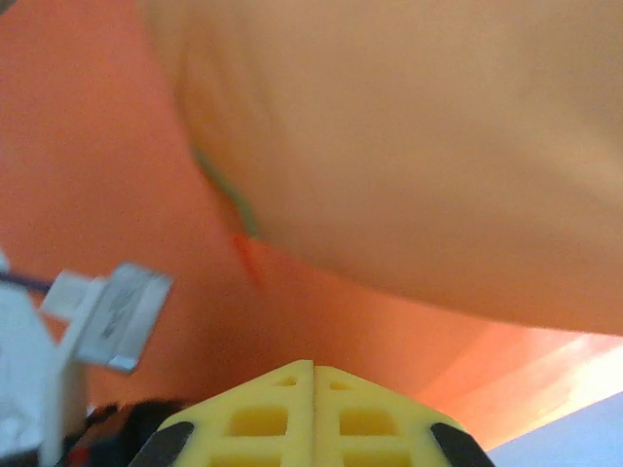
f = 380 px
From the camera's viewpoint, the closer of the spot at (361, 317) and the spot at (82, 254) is the spot at (361, 317).
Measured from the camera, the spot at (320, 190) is 20.5 cm away.
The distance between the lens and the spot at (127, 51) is 27.9 cm.
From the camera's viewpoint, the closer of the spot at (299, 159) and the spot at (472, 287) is the spot at (472, 287).
